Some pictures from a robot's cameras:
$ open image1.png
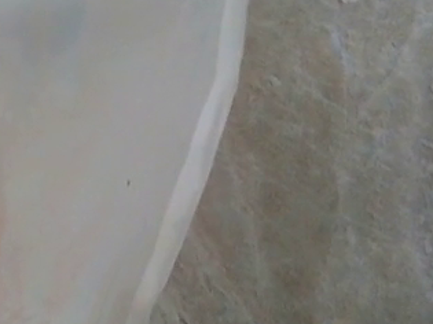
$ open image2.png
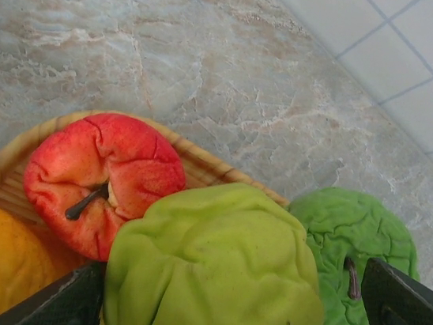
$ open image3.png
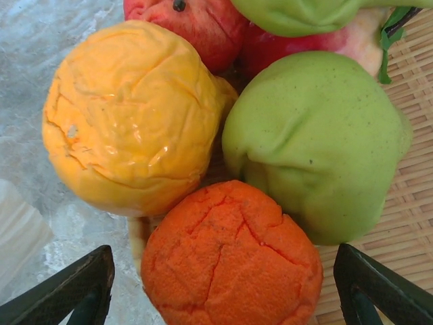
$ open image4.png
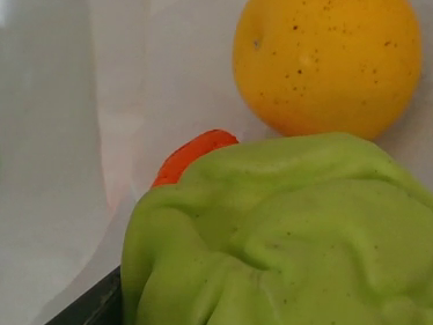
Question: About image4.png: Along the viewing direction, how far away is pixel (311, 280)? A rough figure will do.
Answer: 0.07 m

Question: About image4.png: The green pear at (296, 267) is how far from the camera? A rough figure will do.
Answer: 0.07 m

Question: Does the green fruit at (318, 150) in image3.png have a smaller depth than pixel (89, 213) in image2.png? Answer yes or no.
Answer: yes

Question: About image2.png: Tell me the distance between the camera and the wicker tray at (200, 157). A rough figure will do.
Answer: 0.17 m

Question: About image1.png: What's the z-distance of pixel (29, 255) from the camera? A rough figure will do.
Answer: 0.15 m

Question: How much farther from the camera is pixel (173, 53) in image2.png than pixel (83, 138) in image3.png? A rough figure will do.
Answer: 0.13 m

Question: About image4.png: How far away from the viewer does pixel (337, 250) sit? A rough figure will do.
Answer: 0.07 m

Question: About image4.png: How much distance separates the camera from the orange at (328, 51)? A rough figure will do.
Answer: 0.15 m

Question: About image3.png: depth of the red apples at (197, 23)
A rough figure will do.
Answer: 0.10 m

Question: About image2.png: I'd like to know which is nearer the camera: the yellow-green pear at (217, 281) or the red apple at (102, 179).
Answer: the yellow-green pear

